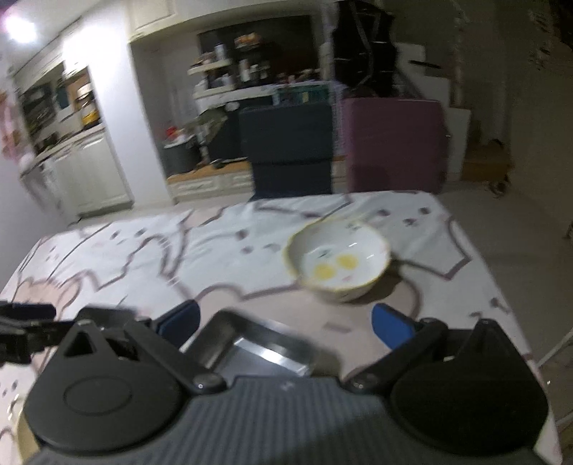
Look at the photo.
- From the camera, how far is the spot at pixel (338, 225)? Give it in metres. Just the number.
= 0.4
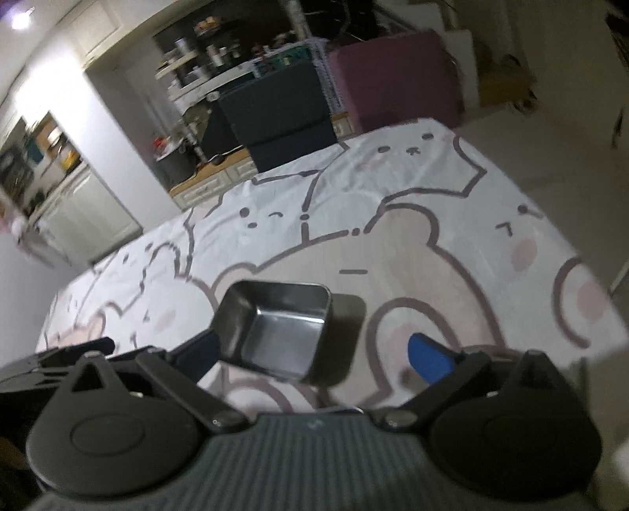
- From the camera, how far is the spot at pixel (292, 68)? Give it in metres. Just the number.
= 0.9
